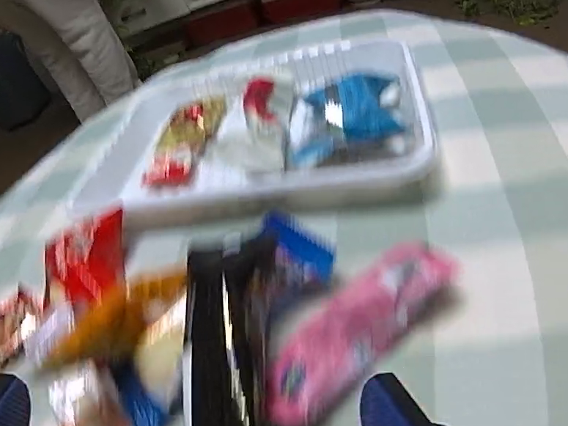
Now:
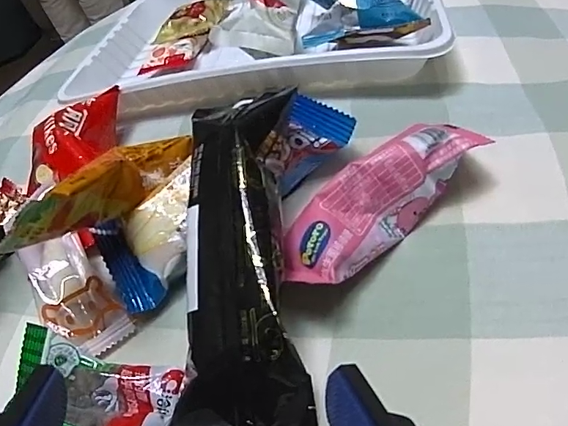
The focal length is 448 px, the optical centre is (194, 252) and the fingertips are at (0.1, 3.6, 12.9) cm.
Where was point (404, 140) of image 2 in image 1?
[380, 272]
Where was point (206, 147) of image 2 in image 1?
[198, 291]
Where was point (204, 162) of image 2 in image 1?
[196, 306]
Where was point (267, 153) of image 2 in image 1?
[253, 291]
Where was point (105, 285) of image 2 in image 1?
[117, 408]
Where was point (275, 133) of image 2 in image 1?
[261, 270]
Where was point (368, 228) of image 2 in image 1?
[341, 362]
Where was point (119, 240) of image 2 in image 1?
[126, 367]
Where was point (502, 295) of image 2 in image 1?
[464, 411]
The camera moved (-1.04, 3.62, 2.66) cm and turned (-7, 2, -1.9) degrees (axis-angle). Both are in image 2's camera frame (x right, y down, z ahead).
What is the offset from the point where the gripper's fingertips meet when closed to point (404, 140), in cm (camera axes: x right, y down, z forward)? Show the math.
Same point in image 1: (380, 272)
Lens distortion: too large to triangulate
Estimated depth ≈ 17.2 cm
Right of the camera ≈ 9.0 cm
Down from the camera ≈ -4.8 cm
From the fingertips = (right, down, depth) - fingertips = (9.0, -4.8, 17.2) - (0.1, 3.6, 12.9) = (8.9, -8.4, 4.3) cm
Between the fingers? no
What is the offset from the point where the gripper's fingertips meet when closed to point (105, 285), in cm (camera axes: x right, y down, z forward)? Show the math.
Same point in image 1: (117, 408)
Lens distortion: too large to triangulate
Estimated depth ≈ 19.8 cm
Right of the camera = (x - centre x) * depth / focal length = (105 - 194) * 19.8 / 448 = -3.9 cm
Down from the camera = (y - centre y) * depth / focal length = (285 - 252) * 19.8 / 448 = 1.5 cm
From the fingertips = (right, down, depth) - fingertips = (-3.9, 1.5, 19.8) - (0.1, 3.6, 12.9) = (-4.0, -2.1, 6.9) cm
Between the fingers? no
